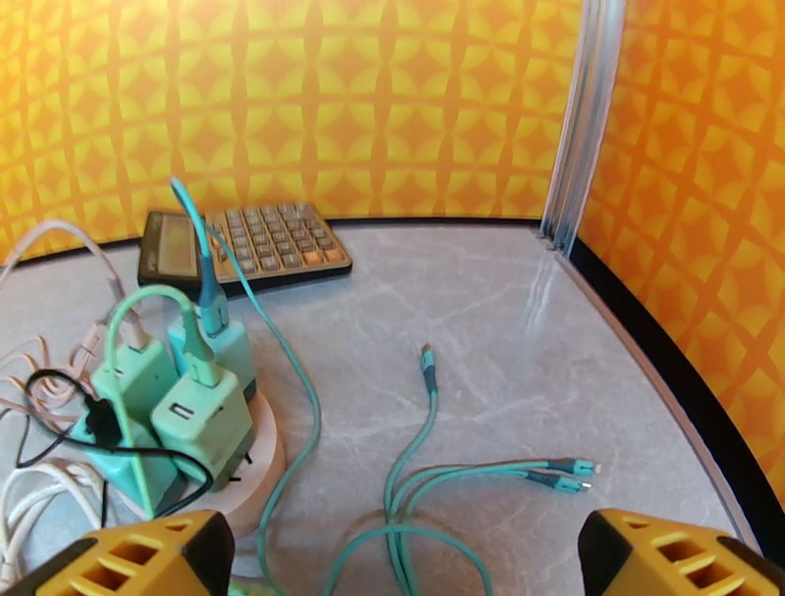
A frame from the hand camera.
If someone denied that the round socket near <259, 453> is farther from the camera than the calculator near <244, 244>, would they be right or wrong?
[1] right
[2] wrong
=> 1
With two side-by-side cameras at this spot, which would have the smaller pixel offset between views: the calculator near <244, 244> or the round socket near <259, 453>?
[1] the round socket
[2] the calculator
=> 2
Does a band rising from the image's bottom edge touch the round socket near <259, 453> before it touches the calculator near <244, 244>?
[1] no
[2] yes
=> 2
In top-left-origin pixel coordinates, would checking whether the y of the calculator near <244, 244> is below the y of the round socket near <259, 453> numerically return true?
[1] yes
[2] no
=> 1
